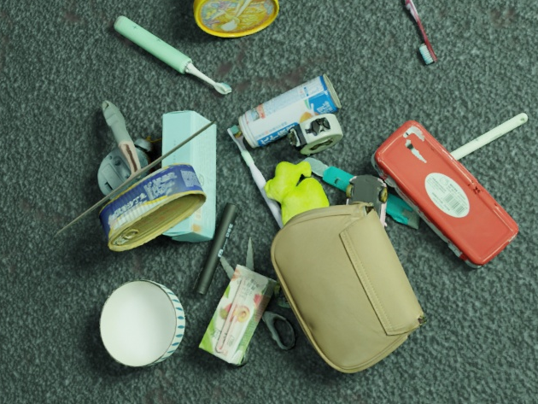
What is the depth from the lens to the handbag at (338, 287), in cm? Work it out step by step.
Opposite edges: (311, 209), (380, 361)
Real size across the line of sight: about 20.6 cm
Apparent size = sqrt((380 - 311)^2 + (361 - 209)^2) = 167 px
Focal length: about 780 px
Depth = focal length * real size / apparent size = 780 * 20.6 / 167 = 96.2 cm
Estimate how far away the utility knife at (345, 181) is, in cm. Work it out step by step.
Opposite edges: (305, 159), (419, 220)
Real size across the line of sight: about 17.2 cm
Apparent size = sqrt((419 - 305)^2 + (220 - 159)^2) = 129 px
Depth = focal length * real size / apparent size = 780 * 17.2 / 129 = 104.0 cm
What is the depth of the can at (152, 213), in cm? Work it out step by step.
Opposite edges: (105, 235), (198, 177)
Real size across the line of sight: about 14.2 cm
Apparent size = sqrt((198 - 105)^2 + (235 - 177)^2) = 110 px
Depth = focal length * real size / apparent size = 780 * 14.2 / 110 = 100.7 cm
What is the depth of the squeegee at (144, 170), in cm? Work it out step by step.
Opposite edges: (61, 233), (211, 121)
Real size across the line of sight: about 25.8 cm
Apparent size = sqrt((211 - 61)^2 + (233 - 121)^2) = 187 px
Depth = focal length * real size / apparent size = 780 * 25.8 / 187 = 107.6 cm
